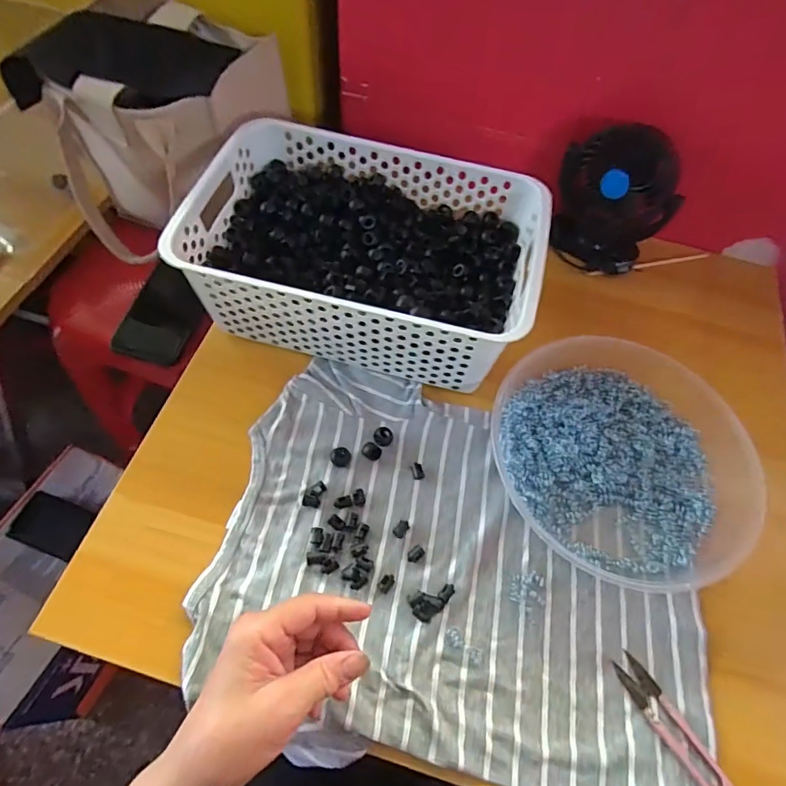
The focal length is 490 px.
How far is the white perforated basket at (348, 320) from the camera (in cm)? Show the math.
Edge pixels: (169, 219), (538, 301)
Actual span ~ 36.8 cm
Span in the image = sqrt((538 - 169)**2 + (301 - 219)**2) = 378 px
Distance from the camera = focal length * actual span / span in the image = 490 * 36.8 / 378 = 47.7 cm
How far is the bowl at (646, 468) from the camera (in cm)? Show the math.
Edge pixels: (494, 460), (760, 461)
Actual span ~ 23.4 cm
Span in the image = sqrt((760 - 494)**2 + (461 - 460)**2) = 266 px
Distance from the camera = focal length * actual span / span in the image = 490 * 23.4 / 266 = 43.1 cm
